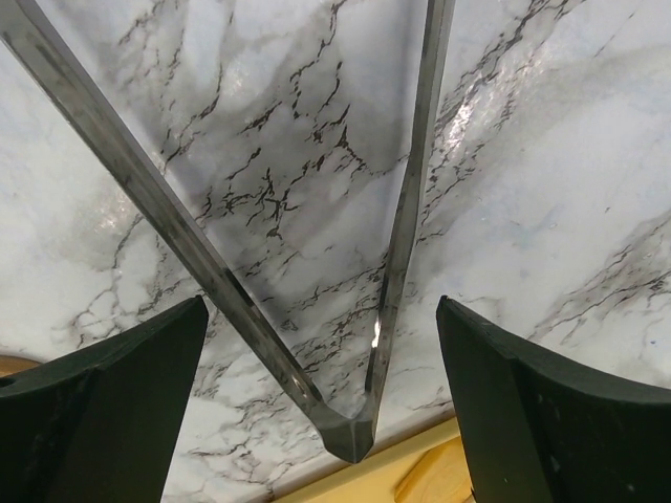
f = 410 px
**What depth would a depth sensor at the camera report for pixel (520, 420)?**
8.2 cm

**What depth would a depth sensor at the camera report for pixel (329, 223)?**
15.3 cm

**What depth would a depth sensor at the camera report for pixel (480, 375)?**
10.4 cm

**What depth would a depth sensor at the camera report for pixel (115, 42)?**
12.1 cm

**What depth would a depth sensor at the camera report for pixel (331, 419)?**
20.0 cm

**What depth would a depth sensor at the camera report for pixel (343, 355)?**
18.2 cm

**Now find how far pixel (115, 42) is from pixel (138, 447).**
11.4 cm

